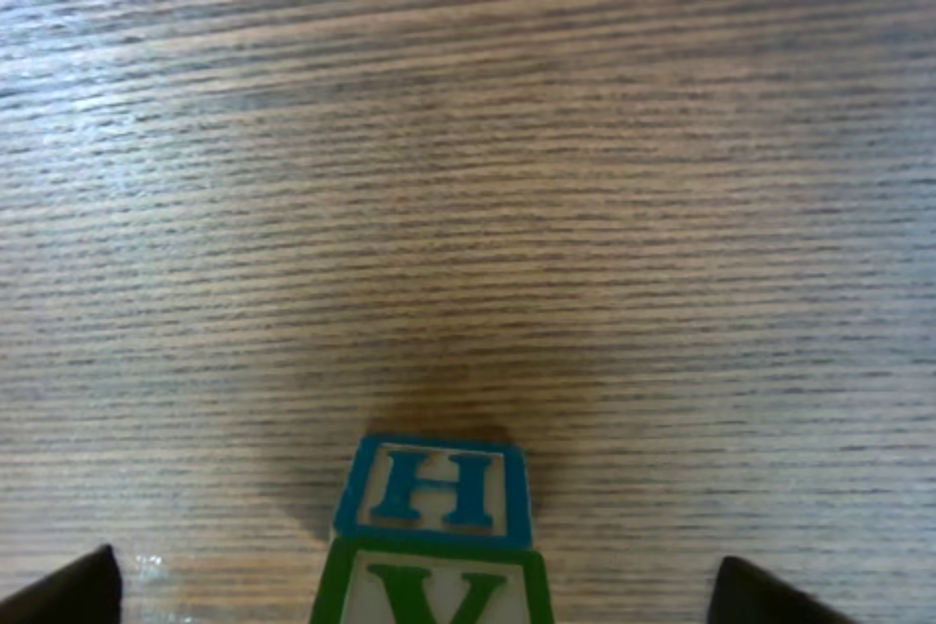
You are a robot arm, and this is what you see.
Which direction and how far sideways to align the fingertips with the blue-faced top cube at (435, 491) in millimetres? -> Right 3 mm.
Along the approach axis, how far is the blue-faced top cube at (435, 491) ahead of the jaws in millimetres? -> 11 mm.
